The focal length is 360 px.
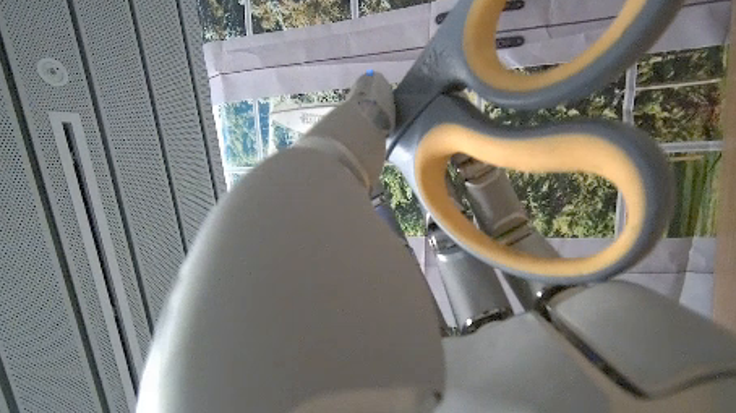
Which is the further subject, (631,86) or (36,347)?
(36,347)

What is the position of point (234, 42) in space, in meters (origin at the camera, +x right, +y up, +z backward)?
(-0.241, 0.269, -0.698)

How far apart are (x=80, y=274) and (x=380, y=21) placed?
116.0cm

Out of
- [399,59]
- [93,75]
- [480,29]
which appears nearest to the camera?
[480,29]

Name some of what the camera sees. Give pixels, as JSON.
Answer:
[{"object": "scissors", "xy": [552, 157]}]

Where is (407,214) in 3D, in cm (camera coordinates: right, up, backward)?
(6.9, -1.5, -61.9)

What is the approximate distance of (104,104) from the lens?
4.145ft

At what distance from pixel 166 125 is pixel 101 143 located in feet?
0.807

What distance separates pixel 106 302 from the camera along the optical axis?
3.929 ft

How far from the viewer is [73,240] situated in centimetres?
114.2

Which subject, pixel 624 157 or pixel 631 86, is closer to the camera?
pixel 624 157

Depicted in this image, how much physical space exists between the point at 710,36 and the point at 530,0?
22.3 cm

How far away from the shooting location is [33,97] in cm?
109.8

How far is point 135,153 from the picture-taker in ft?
4.374

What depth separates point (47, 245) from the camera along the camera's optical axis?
1.084 m

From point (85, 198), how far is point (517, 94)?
56.41 inches

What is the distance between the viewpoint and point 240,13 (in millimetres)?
691

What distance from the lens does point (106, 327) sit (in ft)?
3.899
